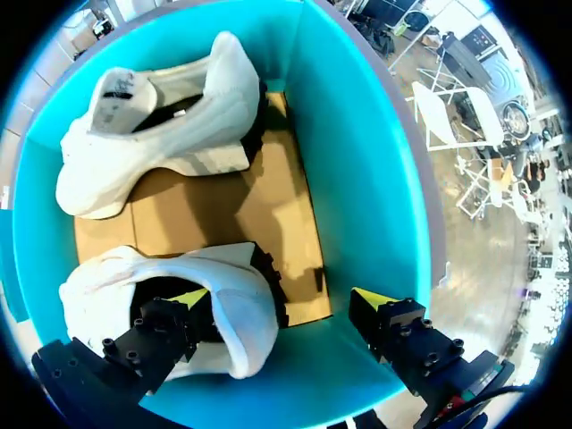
Weighing the spot at pixel 290,141 against the spot at pixel 371,237 for camera distance, the nearer is the spot at pixel 371,237.
From the spot at pixel 197,197 to the spot at pixel 371,237 it is 168 millimeters.
Of the spot at pixel 382,247 and the spot at pixel 197,197, the camera is closer to the spot at pixel 382,247.
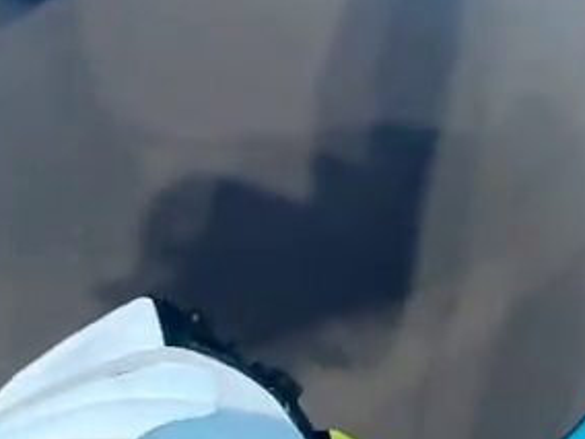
Weighing the spot at pixel 33,351 against the spot at pixel 511,384 for camera distance, the nearer is the spot at pixel 33,351.
From the spot at pixel 211,66 to the spot at pixel 338,50 it is 101 millimeters.
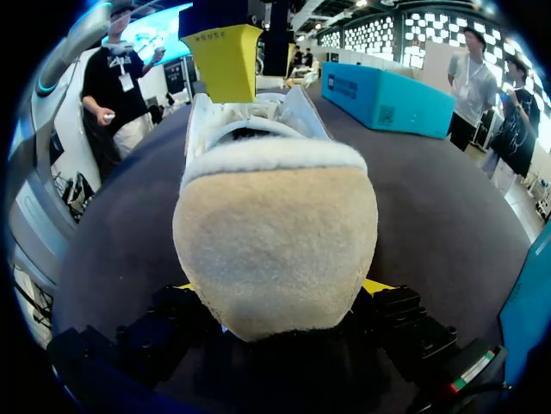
Weighing the spot at pixel 261,333 against the spot at pixel 153,107 for camera distance, the nearer is the spot at pixel 261,333.
From the spot at pixel 304,189 to the spot at pixel 261,333 it is 61 millimeters.
